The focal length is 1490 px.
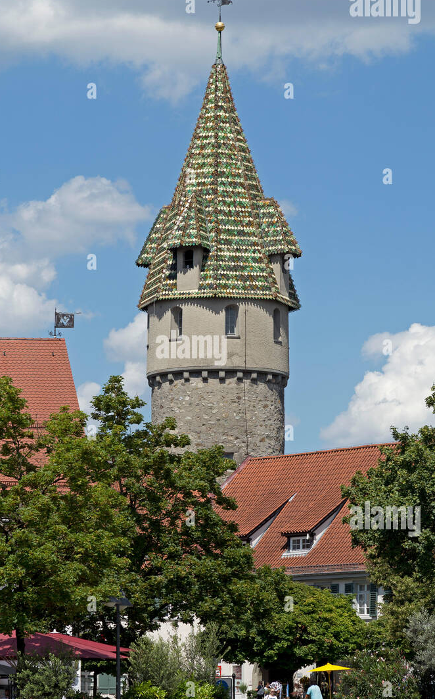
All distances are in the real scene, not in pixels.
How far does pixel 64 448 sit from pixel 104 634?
7.55 metres

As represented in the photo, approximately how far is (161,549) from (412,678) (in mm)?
16435

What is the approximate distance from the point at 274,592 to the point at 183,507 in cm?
423

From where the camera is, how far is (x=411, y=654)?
42.8 metres

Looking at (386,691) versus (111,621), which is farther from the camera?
(111,621)

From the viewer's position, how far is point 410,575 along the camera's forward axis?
49.5 meters

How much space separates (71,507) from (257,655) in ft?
70.4

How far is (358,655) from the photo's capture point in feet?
93.8

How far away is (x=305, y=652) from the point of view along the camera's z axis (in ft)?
183

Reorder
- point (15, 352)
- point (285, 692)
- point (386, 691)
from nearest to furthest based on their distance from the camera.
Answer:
point (386, 691), point (285, 692), point (15, 352)

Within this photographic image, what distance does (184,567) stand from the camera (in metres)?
42.3

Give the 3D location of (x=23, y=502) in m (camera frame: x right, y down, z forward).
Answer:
(-4.72, 3.72, 36.11)

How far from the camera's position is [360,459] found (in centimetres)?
7629

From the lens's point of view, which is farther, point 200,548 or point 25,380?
point 25,380

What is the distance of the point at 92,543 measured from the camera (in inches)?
1389

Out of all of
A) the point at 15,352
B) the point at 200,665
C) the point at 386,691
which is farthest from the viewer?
the point at 15,352

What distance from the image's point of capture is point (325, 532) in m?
71.3

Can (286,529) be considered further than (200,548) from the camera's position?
Yes

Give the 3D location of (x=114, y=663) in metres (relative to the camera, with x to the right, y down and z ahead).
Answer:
(-2.93, 8.89, 42.07)

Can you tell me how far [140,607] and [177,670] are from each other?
158 inches

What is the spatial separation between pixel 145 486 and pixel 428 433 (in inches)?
377

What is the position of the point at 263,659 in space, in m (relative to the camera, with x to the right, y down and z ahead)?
(1.74, 11.60, 55.70)

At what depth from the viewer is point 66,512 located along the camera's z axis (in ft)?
118
